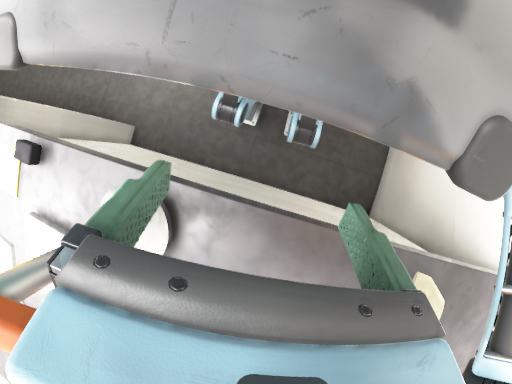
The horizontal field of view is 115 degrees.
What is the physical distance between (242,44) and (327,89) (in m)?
0.035

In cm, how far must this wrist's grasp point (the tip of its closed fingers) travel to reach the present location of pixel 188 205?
18.2

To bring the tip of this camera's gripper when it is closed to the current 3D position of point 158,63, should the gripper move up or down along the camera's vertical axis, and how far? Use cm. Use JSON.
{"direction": "up", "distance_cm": 5.7}

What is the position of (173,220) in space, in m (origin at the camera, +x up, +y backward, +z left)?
(-0.037, -0.315, 0.106)

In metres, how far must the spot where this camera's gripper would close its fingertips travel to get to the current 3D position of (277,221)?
0.161

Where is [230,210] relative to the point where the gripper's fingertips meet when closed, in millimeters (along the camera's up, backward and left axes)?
(-20, -157, 34)

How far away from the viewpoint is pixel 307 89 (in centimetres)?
8.8

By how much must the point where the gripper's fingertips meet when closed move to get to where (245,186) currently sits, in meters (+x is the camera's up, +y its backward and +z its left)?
(0.022, -0.748, 0.040)

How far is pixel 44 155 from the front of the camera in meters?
0.317

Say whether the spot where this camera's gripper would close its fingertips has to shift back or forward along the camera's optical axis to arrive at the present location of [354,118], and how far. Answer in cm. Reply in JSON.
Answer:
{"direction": "back", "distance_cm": 6.0}

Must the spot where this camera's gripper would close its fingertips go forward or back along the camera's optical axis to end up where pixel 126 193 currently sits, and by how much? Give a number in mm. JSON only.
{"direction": "back", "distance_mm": 49}

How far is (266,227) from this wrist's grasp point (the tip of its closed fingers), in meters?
0.162

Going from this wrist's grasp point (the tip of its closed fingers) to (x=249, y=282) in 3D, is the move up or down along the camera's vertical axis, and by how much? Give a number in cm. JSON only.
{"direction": "down", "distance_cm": 2.0}

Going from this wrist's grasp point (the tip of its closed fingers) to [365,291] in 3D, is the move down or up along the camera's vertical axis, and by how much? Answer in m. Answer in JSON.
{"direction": "down", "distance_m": 0.027}

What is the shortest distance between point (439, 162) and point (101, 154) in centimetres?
39.8

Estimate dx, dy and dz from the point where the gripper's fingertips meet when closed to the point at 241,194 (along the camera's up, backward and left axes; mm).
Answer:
(-4, -543, 42)

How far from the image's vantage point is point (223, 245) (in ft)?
1.034

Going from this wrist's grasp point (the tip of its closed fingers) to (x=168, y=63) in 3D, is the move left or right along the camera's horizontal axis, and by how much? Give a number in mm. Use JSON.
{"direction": "left", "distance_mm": 39}

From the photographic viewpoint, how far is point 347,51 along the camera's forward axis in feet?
0.249

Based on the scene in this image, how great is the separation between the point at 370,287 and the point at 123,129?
1.262 m
